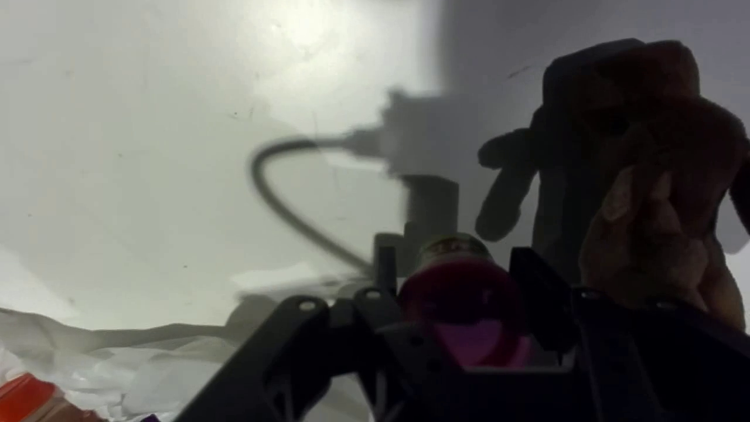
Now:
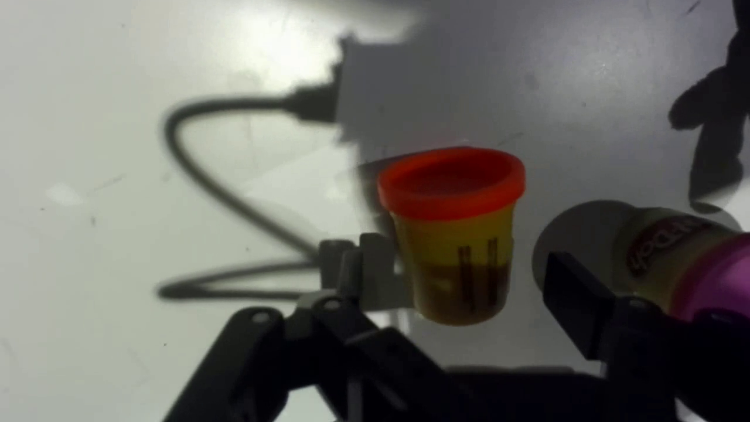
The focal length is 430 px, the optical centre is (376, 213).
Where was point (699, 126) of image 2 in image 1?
[499, 169]
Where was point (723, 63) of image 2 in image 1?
[527, 126]
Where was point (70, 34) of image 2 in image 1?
out of view
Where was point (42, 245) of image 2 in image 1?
out of view
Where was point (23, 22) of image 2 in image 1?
out of view
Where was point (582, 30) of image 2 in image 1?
[425, 63]
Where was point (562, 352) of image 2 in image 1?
hidden
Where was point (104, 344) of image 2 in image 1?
out of view
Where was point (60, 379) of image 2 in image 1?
out of view
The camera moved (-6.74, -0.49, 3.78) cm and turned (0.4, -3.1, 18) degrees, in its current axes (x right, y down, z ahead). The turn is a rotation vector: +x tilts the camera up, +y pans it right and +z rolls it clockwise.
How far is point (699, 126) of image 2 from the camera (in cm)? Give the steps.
Match in image 1: (499, 169)
Lens distortion: small
Without the rotation = (499, 169) rotated by (-0.4, 3.1, -18) degrees = (504, 131)
Shift in x = 504 - 699 = -195 px
Pixels from centre = 504 - 376 = 128 px
Depth = (focal length * move right - pixels from centre * move ahead) / shift = (430 * (-6.74) - 128 * 3.78) / (-195) = (-2898.2 - 483.84) / (-195) = -3382.04 / (-195) = 17.3 cm
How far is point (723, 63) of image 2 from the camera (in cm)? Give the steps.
Match in image 1: (527, 126)
Lens distortion: small
Without the rotation = (527, 126) rotated by (-0.4, 3.1, -18) degrees = (518, 81)
Shift in x = 518 - 723 = -205 px
Pixels from centre = 518 - 376 = 142 px
Depth = (focal length * move right - pixels from centre * move ahead) / shift = (430 * (-6.74) - 142 * 3.78) / (-205) = (-2898.2 - 536.76) / (-205) = -3434.96 / (-205) = 16.8 cm
